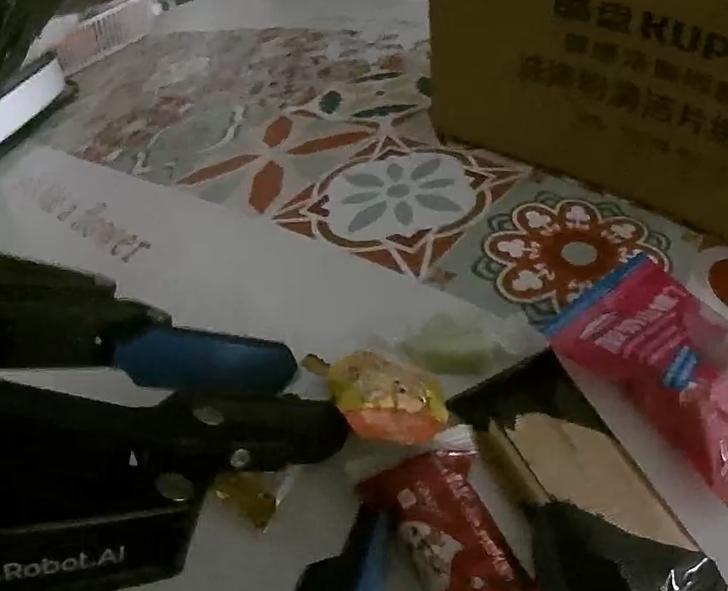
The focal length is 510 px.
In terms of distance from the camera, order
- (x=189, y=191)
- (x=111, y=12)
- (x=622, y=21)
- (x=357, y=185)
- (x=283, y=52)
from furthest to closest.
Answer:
1. (x=111, y=12)
2. (x=283, y=52)
3. (x=189, y=191)
4. (x=357, y=185)
5. (x=622, y=21)

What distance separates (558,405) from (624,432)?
0.076ft

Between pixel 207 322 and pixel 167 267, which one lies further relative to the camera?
pixel 167 267

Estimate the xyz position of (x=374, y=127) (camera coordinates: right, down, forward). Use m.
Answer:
(0.003, -0.101, 0.299)

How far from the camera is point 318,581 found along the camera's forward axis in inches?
3.16

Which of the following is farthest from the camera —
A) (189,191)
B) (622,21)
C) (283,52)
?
(283,52)

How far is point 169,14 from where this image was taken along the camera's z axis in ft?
2.846

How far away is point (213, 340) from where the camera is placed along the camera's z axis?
0.144 m

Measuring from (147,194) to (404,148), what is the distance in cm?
15.2

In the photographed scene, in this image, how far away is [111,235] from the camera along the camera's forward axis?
0.261 metres

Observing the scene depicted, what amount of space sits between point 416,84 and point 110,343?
0.942ft

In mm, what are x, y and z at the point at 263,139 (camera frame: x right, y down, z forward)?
(-64, -98, 308)

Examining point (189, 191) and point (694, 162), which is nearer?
point (694, 162)

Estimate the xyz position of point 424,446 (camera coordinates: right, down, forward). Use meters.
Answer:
(0.015, 0.038, 0.127)

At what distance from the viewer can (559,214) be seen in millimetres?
215

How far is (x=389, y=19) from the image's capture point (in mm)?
511

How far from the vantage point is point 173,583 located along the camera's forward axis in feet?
0.405

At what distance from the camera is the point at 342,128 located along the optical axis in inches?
11.91

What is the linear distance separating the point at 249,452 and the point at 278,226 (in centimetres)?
14.2

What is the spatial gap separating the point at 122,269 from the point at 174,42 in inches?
21.10

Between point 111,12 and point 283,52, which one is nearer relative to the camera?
point 283,52

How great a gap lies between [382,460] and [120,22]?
2.694 feet

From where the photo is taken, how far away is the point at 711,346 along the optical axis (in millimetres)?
127
